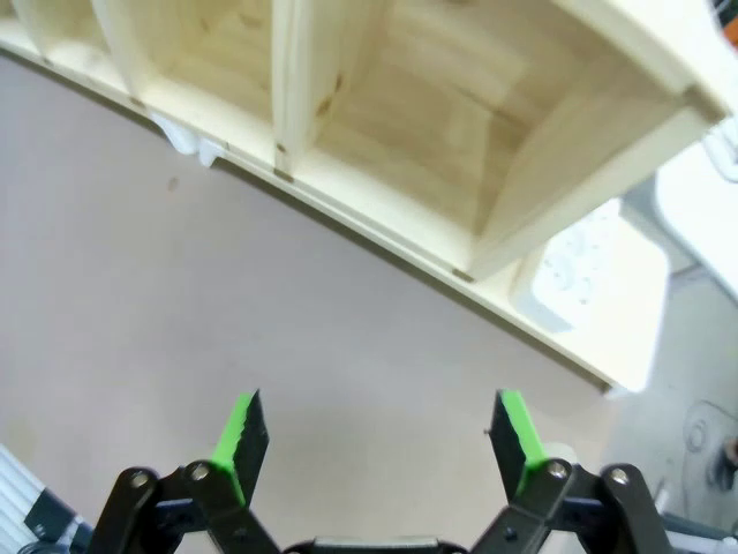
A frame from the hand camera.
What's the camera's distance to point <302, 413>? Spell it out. Thirty-eight centimetres.
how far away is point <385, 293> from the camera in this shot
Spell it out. Forty-two centimetres.
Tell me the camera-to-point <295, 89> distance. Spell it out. Twenty-six centimetres.
